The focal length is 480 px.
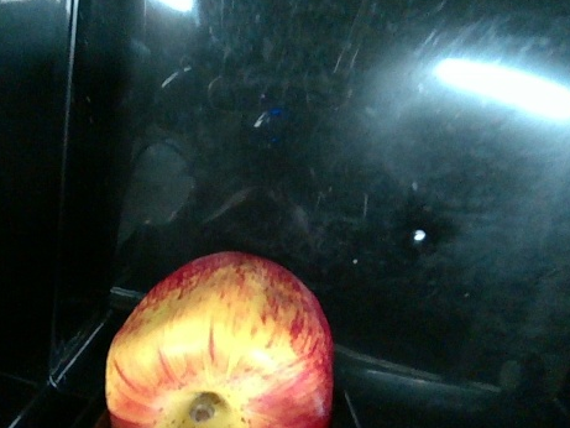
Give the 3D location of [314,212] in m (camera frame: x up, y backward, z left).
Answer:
(0.001, -0.198, -0.012)

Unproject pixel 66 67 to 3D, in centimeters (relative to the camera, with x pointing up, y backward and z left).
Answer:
(5.7, -18.4, 8.5)

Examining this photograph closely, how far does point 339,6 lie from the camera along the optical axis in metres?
0.18

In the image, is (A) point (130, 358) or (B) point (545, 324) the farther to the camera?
(B) point (545, 324)

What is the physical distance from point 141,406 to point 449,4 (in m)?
0.17

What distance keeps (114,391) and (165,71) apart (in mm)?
120

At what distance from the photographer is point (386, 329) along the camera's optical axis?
8.20 inches

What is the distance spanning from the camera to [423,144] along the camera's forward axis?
191 millimetres

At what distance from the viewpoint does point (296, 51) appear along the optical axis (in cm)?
18.4

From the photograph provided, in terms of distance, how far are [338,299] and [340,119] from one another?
0.07 meters

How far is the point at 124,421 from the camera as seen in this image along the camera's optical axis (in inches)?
4.88

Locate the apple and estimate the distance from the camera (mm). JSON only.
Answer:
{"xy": [219, 384], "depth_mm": 118}

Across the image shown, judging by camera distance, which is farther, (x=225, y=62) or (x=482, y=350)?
(x=482, y=350)

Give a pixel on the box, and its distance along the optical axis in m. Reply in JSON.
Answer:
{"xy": [88, 192], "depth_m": 0.198}

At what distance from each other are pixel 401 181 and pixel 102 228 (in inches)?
4.96

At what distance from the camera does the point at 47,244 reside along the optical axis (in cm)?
19.3

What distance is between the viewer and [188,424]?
125 millimetres

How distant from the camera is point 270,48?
18.4 cm
